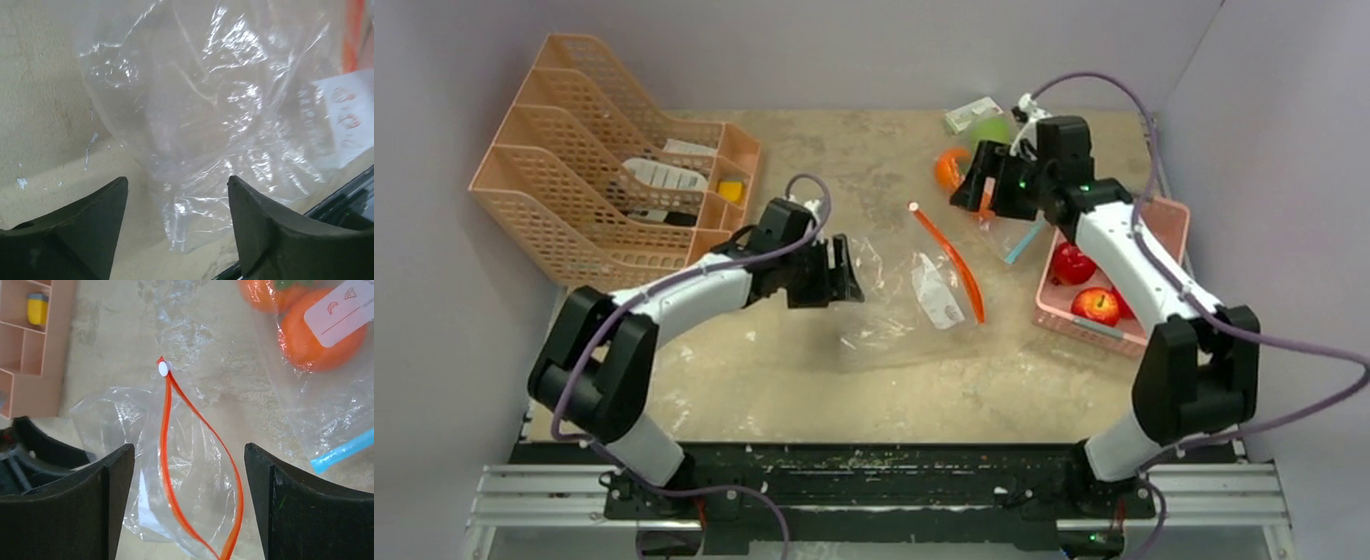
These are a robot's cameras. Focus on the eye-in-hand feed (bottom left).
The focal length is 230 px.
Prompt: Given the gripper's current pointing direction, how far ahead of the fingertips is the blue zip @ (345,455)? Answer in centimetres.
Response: 3.4

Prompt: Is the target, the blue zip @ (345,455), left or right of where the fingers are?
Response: right

